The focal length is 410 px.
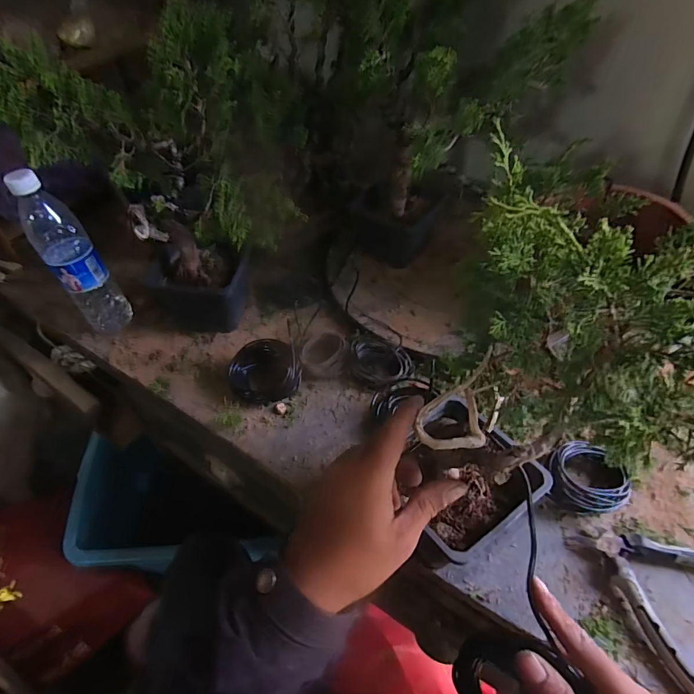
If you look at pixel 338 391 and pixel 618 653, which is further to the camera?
pixel 338 391

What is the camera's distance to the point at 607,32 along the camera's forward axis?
1.975 feet

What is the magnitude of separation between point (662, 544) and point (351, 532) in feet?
1.04

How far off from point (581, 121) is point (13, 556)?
1186 millimetres

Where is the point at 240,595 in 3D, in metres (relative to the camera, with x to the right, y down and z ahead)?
(-0.070, 0.163, 0.249)

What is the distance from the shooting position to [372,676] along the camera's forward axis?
24.32 inches

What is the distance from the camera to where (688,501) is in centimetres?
40.9

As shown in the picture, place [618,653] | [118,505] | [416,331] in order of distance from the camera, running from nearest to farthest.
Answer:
[618,653] < [416,331] < [118,505]

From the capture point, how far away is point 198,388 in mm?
517

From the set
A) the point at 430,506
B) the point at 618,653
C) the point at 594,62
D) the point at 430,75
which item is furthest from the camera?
the point at 594,62

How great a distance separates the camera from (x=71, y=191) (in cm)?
72.3

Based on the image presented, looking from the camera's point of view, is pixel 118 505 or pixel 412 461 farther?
pixel 118 505

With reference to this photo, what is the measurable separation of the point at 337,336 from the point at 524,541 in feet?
1.01

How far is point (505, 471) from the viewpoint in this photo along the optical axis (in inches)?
10.70

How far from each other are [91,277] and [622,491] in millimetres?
662

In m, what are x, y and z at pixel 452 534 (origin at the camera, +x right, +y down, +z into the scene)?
(0.082, 0.150, 0.316)

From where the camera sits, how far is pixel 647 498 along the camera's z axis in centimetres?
41.2

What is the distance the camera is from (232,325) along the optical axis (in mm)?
573

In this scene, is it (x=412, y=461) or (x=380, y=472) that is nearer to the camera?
(x=380, y=472)

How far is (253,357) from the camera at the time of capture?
21.70 inches

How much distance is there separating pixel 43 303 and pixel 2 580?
505 mm

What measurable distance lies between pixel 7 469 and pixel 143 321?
469 mm

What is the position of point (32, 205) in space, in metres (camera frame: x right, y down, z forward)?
(-0.371, -0.164, 0.476)
